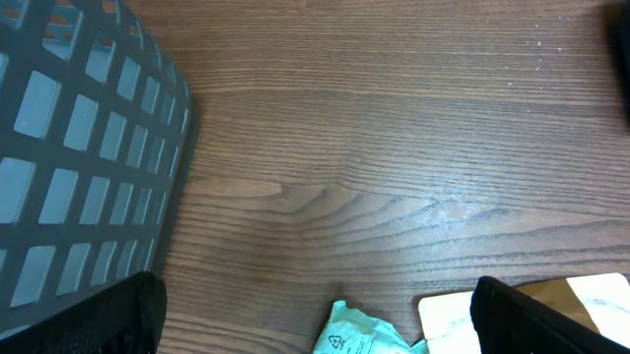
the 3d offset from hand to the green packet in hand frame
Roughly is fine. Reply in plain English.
Roughly 0.03 m right, 0.13 m down and 0.09 m forward.
